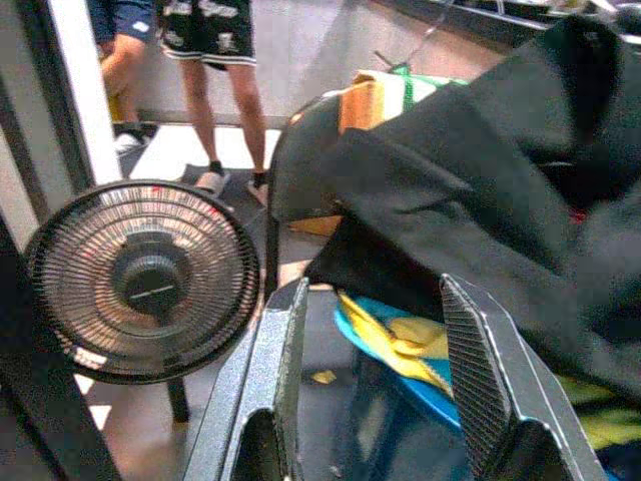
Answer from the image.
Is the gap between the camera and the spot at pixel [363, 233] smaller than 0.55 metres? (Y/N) Y
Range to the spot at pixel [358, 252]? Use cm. 26.2
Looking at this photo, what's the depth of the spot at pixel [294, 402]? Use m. 0.082
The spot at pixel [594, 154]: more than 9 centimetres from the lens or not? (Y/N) Y
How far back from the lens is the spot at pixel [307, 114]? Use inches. 21.5
